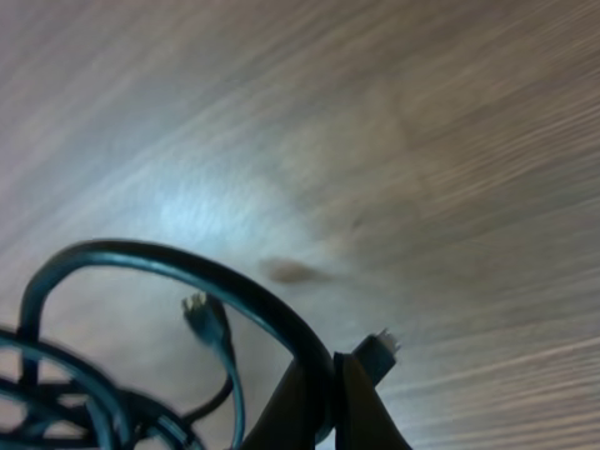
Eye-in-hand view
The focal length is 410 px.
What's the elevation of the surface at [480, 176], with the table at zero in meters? 0.000 meters.
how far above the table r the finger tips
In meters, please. 0.211 meters.
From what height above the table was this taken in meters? 0.292 meters.
